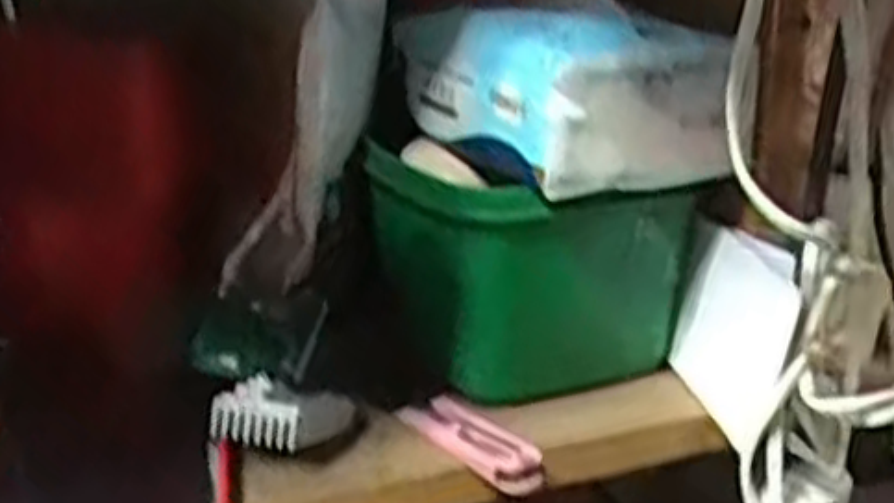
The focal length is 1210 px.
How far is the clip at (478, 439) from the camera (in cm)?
41.9
